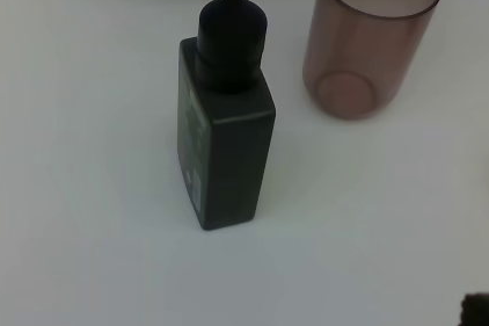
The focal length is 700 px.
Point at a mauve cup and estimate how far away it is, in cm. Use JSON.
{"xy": [367, 29], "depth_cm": 39.0}
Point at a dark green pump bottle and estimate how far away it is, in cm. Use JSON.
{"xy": [225, 139], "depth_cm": 34.2}
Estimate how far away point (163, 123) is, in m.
0.458
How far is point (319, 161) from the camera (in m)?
0.447
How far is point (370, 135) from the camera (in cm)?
46.2
